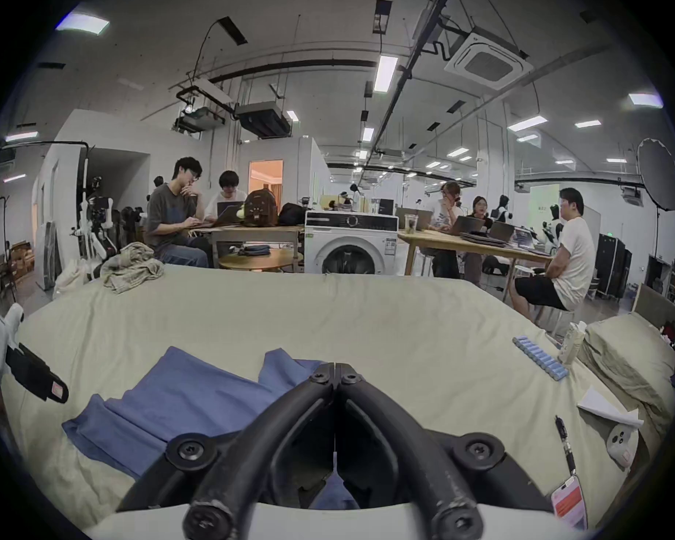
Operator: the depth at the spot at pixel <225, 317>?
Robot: Roughly 0.50 metres.
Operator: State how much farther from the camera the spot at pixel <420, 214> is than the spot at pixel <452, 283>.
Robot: Roughly 0.65 metres.
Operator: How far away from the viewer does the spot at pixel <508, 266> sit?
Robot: Roughly 3.11 metres.
